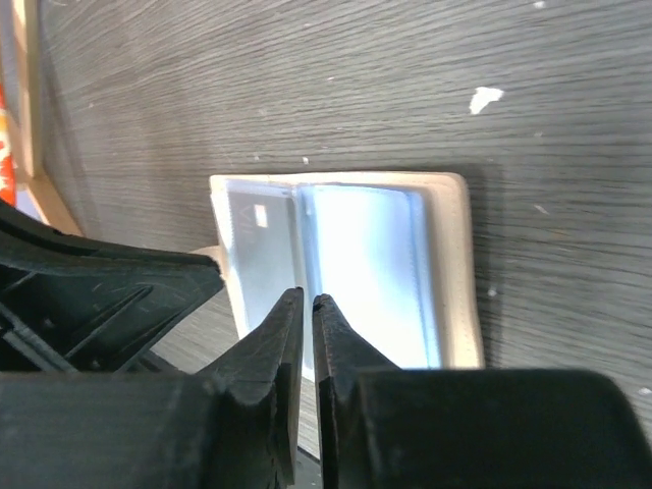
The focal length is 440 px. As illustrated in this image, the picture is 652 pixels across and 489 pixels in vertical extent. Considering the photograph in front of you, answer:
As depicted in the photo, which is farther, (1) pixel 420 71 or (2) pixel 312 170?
(2) pixel 312 170

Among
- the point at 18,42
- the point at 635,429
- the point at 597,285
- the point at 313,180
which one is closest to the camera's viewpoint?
the point at 635,429

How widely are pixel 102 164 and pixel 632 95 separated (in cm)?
35.6

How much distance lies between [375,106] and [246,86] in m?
0.076

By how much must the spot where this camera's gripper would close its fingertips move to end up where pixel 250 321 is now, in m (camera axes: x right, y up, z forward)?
(-0.037, -0.024, 0.100)

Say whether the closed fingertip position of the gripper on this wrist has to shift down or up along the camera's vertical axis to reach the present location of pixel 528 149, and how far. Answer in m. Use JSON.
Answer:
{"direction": "up", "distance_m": 0.048}

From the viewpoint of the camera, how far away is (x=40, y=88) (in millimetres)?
405

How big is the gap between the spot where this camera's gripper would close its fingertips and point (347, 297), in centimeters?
4.1

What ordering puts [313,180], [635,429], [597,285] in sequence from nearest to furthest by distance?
[635,429]
[597,285]
[313,180]

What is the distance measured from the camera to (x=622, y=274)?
12.1 cm

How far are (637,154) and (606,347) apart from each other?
0.056m

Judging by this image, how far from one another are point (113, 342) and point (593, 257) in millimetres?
207

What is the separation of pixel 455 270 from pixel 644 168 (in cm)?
5.7

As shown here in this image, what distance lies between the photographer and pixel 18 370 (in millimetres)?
186

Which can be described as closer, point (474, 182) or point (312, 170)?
point (474, 182)

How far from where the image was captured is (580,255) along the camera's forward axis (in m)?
0.127

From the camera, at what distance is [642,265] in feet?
0.385

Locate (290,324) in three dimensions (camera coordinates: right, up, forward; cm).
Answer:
(-0.9, -2.0, 11.1)

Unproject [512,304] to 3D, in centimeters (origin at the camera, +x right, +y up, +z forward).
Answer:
(6.1, -2.0, 14.5)

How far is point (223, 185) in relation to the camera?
231 millimetres

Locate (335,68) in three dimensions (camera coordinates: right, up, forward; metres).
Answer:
(0.003, 0.067, 0.168)

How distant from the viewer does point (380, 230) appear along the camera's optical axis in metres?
0.164

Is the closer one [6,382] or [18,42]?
[6,382]

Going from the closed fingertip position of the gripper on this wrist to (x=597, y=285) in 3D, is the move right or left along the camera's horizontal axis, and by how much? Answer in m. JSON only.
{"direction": "right", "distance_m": 0.084}

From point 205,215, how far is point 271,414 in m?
0.214

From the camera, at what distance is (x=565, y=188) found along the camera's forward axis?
125 millimetres

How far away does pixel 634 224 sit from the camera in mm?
116
